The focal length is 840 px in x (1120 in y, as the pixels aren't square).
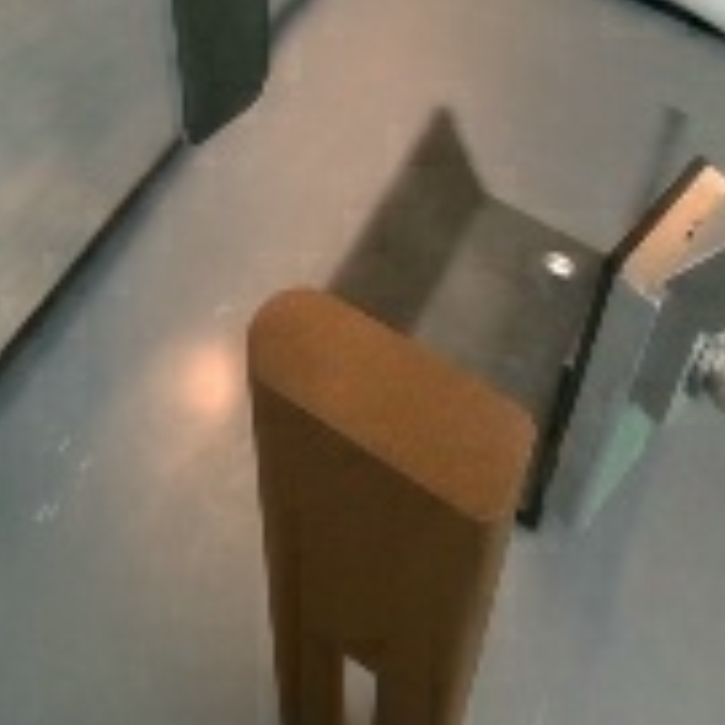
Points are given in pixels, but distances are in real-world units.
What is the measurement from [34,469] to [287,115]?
7.80 inches

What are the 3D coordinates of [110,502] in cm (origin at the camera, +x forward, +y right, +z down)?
(33.4, -10.2, 4.2)

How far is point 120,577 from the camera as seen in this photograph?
31.8 cm

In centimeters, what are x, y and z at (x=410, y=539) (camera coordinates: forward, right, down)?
(17.8, 1.0, 2.8)

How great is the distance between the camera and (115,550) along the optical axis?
0.324 metres

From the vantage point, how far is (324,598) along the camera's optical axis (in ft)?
0.706

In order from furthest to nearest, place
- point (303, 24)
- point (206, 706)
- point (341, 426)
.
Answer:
point (303, 24) → point (206, 706) → point (341, 426)

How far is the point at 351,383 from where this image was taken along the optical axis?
0.578 feet

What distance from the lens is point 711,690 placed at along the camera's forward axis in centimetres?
30.6

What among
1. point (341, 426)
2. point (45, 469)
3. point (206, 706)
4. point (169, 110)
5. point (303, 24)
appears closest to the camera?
point (341, 426)

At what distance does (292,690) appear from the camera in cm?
26.4

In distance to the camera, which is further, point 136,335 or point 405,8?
point 405,8

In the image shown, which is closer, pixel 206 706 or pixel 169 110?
pixel 206 706

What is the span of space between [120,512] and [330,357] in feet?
0.601

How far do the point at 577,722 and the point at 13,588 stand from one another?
0.214 m

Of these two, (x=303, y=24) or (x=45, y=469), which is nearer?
(x=45, y=469)

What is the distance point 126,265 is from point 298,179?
0.093 metres

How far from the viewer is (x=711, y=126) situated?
1.511 feet

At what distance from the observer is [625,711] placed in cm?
30.0

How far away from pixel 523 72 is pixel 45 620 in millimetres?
331

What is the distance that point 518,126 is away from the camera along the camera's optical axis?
0.456m

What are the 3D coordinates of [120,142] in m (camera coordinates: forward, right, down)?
(0.408, -0.117, -0.080)

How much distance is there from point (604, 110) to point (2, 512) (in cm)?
34.0
